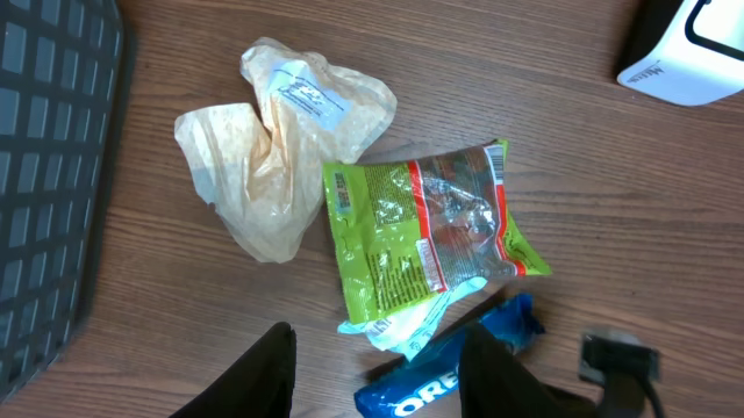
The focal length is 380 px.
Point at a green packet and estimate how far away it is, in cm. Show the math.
Position in the image: (427, 236)
Endpoints: (335, 245), (507, 210)
Size in pixels = sqrt((507 - 335)**2 + (245 - 210)**2) = 176 px
Physical size ~ 15.8 cm
Depth = focal length * physical size / size in pixels = 380 * 15.8 / 176 = 34.1 cm
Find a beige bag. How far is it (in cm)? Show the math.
Position in the image: (327, 106)
Endpoints: (217, 212), (326, 62)
Size in pixels = sqrt((326 - 217)**2 + (212 - 62)**2) = 185 px
Physical size ~ 15.7 cm
Depth = focal length * physical size / size in pixels = 380 * 15.7 / 185 = 32.2 cm
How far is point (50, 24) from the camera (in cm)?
24.2
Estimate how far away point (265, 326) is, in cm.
38.0
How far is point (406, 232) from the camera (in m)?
0.34
